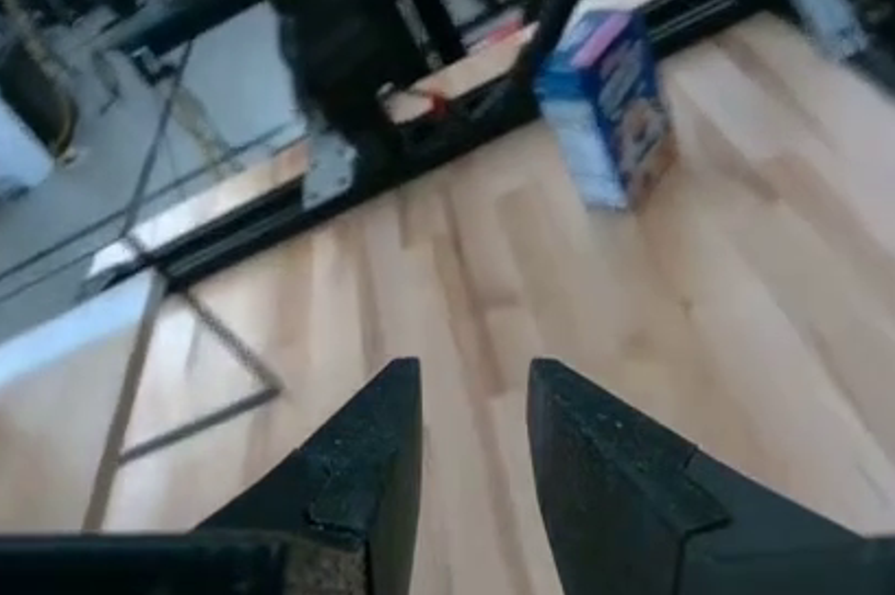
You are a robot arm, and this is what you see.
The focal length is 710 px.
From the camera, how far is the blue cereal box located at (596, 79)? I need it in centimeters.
about 44.8 cm
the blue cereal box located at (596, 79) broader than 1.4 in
yes
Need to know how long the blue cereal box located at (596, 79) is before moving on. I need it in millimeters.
about 136 mm
